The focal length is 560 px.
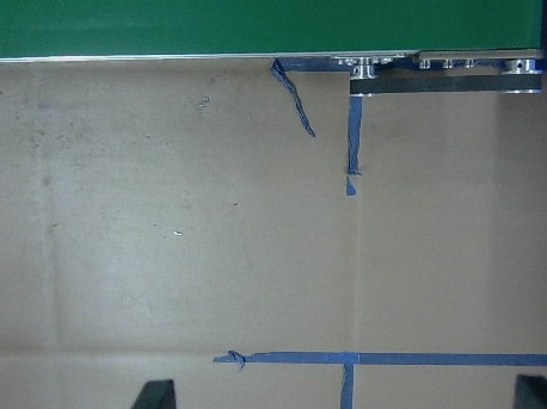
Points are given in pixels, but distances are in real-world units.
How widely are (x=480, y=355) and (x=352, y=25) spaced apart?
289 mm

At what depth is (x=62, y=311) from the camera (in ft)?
1.549

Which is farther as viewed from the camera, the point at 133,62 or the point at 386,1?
the point at 133,62

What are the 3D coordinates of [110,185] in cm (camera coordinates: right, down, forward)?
(-13.0, -1.5, 45.0)

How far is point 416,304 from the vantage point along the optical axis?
45.1 cm

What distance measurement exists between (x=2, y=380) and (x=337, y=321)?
28.9 cm

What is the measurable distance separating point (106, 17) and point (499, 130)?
0.295 meters

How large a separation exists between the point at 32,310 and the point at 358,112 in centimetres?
31.4

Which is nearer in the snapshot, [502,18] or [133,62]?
[502,18]

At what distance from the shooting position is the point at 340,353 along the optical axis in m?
0.463

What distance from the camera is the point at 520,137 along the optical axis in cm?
42.1

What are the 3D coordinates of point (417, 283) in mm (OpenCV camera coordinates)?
(117, 64, 448)

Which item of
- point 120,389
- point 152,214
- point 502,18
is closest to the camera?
point 502,18

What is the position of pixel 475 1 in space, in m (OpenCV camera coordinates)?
(0.127, -0.127, 0.340)

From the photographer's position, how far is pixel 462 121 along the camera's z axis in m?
0.422

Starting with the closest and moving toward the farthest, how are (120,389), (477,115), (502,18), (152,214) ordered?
(502,18) → (477,115) → (152,214) → (120,389)

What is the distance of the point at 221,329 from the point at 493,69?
290 mm

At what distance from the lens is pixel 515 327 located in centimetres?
44.9

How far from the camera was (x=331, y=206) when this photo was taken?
44.1cm

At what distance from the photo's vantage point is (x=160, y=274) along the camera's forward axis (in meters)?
0.461

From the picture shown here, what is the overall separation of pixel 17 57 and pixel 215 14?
0.132 metres

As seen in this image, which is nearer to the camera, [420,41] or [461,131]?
[420,41]

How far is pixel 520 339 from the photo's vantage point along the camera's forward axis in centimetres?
45.0
